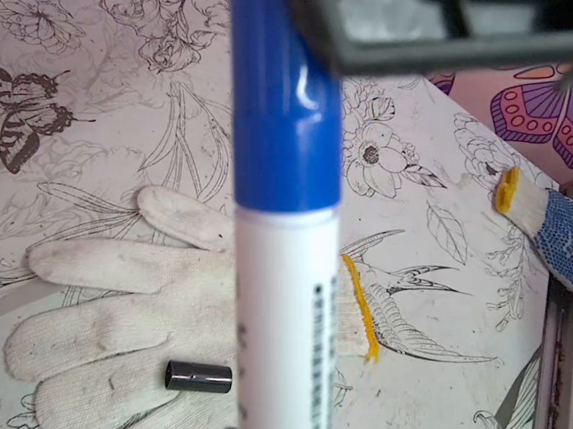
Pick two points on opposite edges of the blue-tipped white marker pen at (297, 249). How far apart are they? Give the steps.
Real size: about 1.2 cm
Endpoints: (237, 251), (338, 249)
Apparent size = sqrt((338 - 237)^2 + (251 - 249)^2) = 101 px
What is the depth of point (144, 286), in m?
0.284
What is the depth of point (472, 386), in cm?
34.8
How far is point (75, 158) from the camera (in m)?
0.317
